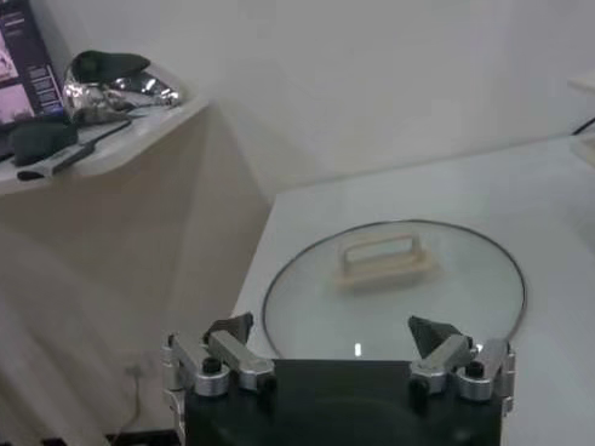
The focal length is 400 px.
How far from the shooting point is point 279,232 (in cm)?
62.7

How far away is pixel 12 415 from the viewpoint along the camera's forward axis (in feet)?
3.993

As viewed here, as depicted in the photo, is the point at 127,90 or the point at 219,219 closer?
the point at 127,90

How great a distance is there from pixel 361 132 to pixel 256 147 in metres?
0.196

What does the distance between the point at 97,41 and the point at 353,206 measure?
51.7 centimetres

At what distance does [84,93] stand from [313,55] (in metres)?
0.378

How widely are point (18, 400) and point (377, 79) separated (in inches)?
51.68

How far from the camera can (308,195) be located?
719 millimetres

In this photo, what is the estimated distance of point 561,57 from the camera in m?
0.616

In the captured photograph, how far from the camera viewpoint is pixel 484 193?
568 millimetres

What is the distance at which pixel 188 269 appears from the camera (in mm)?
904

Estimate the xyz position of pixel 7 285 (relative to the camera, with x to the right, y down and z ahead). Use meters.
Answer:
(-0.696, 0.150, 0.986)

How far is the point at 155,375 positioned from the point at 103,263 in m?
0.369

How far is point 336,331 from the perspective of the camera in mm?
403

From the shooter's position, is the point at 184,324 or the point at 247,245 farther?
the point at 184,324

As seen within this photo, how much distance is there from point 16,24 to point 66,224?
390 millimetres

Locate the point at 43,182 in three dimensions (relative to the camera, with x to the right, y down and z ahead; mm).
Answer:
(-265, -42, 426)

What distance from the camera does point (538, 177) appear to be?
1.864ft

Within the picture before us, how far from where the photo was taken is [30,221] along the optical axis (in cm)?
88.7

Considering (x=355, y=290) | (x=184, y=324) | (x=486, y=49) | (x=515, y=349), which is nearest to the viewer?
(x=515, y=349)

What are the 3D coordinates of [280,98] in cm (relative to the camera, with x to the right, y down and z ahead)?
(-2.9, -21.7, 70.1)

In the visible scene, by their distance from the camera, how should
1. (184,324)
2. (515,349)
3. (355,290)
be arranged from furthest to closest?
(184,324), (355,290), (515,349)

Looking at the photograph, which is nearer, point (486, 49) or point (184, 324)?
point (486, 49)
